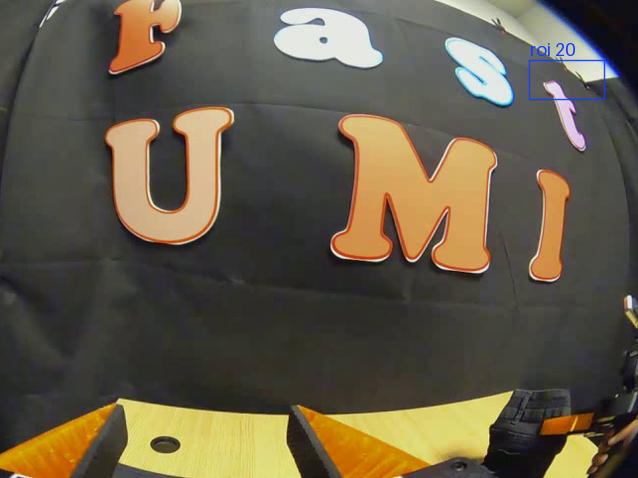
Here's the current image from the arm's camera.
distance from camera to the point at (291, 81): 0.620 meters
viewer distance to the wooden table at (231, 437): 0.506 meters
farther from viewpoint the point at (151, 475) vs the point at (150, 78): the point at (150, 78)
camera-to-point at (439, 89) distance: 0.635 meters
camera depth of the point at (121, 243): 0.615 meters
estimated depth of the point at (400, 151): 0.634 meters
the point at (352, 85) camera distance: 0.627 meters
